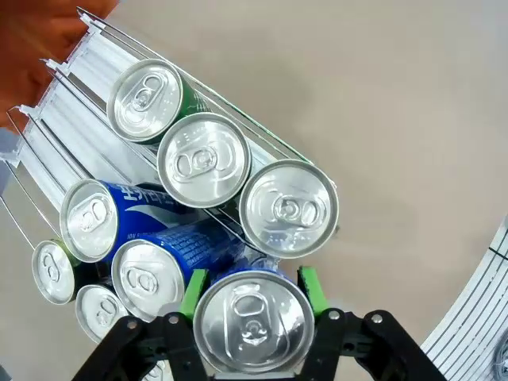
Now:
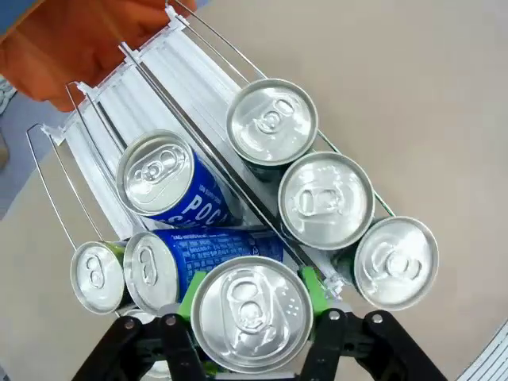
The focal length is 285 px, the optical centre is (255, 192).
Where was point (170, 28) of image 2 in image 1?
[89, 34]
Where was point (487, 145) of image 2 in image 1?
[425, 70]
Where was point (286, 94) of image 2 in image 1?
[154, 71]
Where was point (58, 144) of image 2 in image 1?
[15, 166]
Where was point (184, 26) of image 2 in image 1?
[101, 30]
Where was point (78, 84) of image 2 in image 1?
[19, 107]
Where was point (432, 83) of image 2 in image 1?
[351, 20]
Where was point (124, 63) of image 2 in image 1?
[55, 78]
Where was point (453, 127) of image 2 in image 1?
[381, 58]
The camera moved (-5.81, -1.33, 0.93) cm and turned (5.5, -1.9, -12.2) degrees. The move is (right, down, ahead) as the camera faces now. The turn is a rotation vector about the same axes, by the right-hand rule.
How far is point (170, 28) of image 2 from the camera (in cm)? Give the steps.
Match in image 1: (89, 34)
Lens distortion: too large to triangulate
Depth by eye ≈ 32.5 cm
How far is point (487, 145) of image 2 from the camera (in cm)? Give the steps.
Match in image 1: (425, 70)
Lens distortion: too large to triangulate
Depth by eye ≈ 27.4 cm
